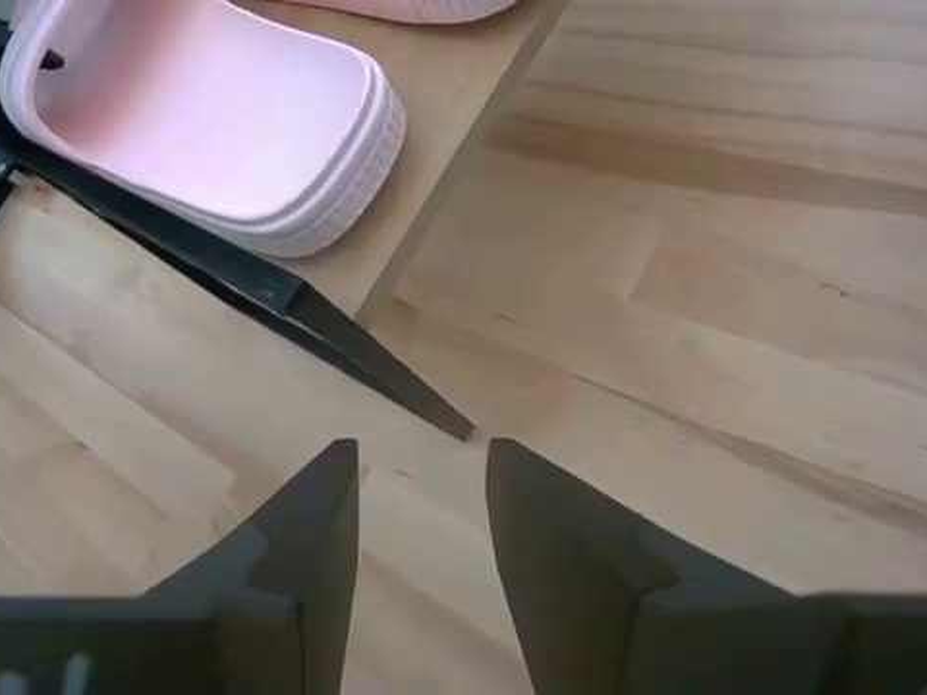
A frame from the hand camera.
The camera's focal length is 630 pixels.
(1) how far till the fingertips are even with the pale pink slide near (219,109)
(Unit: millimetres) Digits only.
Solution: 159
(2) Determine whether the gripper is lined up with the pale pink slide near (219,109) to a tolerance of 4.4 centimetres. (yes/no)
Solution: no
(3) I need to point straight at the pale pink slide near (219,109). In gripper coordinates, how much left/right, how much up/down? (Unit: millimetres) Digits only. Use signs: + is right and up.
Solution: -70, 59
